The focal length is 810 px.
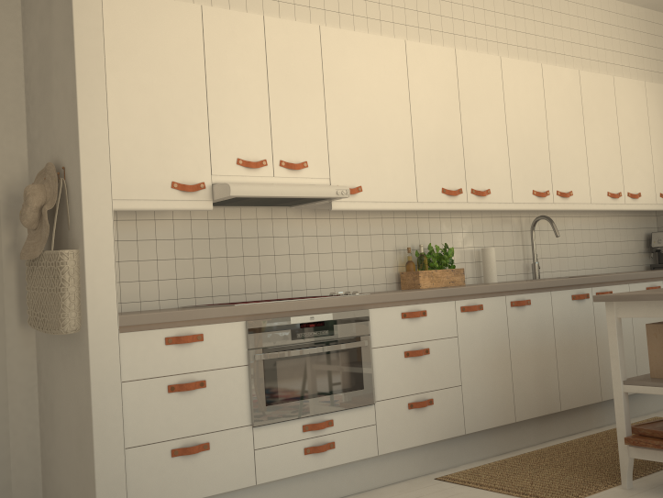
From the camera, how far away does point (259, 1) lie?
3.95 meters

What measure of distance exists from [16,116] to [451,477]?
264 cm

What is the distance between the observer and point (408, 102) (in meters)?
4.50

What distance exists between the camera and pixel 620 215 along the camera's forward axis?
6.26 metres

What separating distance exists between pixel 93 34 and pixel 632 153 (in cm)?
410

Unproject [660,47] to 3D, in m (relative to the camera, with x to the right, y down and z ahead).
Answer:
(2.51, -1.54, 6.19)

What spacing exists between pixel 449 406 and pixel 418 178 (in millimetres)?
1245

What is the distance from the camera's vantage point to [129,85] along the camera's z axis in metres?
3.49

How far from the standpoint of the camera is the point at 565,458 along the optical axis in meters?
4.28

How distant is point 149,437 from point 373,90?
218 centimetres

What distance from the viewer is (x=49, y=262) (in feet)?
10.3

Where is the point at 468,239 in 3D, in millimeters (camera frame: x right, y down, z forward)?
(871, -59, 5197)

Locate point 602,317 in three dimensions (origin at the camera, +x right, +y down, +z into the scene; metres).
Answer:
(1.67, 0.42, 5.07)

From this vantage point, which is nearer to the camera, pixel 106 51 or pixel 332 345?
pixel 106 51

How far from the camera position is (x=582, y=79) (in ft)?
18.1

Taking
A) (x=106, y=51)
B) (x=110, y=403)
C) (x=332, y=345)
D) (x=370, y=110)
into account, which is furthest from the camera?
(x=370, y=110)

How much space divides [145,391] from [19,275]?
80 centimetres

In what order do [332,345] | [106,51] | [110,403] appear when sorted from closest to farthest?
[110,403] → [106,51] → [332,345]

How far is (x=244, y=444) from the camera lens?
345cm

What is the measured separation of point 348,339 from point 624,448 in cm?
132

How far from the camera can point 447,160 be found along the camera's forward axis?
4.66 m
